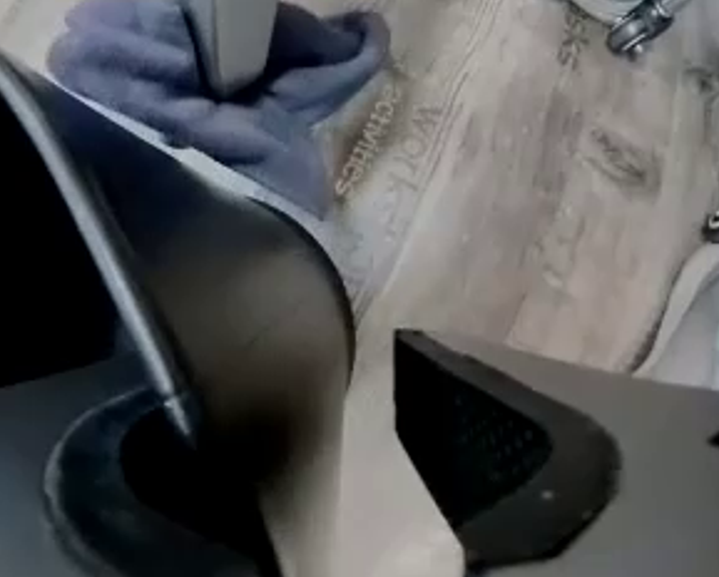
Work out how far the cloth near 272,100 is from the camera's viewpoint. It's 0.146 m away.
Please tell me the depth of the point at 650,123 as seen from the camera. I'd estimate 0.288 m.
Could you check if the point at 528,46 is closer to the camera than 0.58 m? Yep
